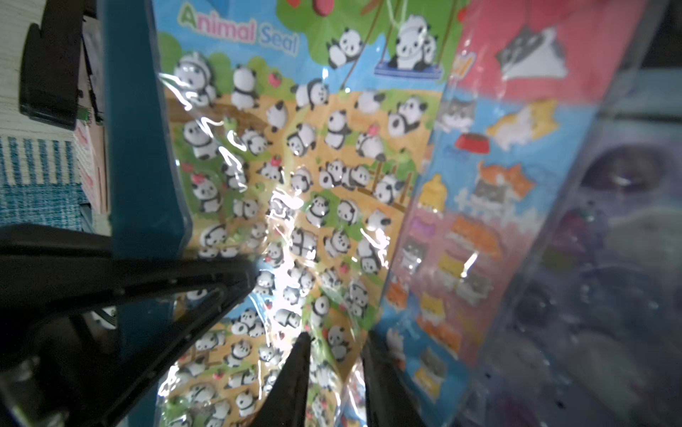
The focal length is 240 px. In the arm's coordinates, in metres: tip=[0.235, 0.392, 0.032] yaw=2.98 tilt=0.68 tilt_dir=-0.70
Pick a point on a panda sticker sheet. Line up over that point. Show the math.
Panda sticker sheet: at (314, 165)
Going straight down, the gripper lands at: (339, 347)
Gap right in the picture: about -0.007 m
Gap up in the picture: about 0.067 m
Picture right, in the arm's axes = (cos(yaw), sin(yaw)) = (cos(2.98), sin(2.98)) = (-0.987, 0.161)
Picture up, in the arm's axes = (-sin(yaw), cos(yaw)) = (-0.161, -0.987)
Move = gap right * picture right + gap up * picture up = -0.007 * (-0.987, 0.161) + 0.067 * (-0.161, -0.987) = (-0.004, -0.067) m
New position = tip + move = (0.235, 0.392) + (-0.004, -0.067) = (0.231, 0.325) m
Length of the move = sqrt((-0.004)^2 + (-0.067)^2) = 0.067 m
Already lined up (within 0.02 m)? 0.067 >= 0.02, so no
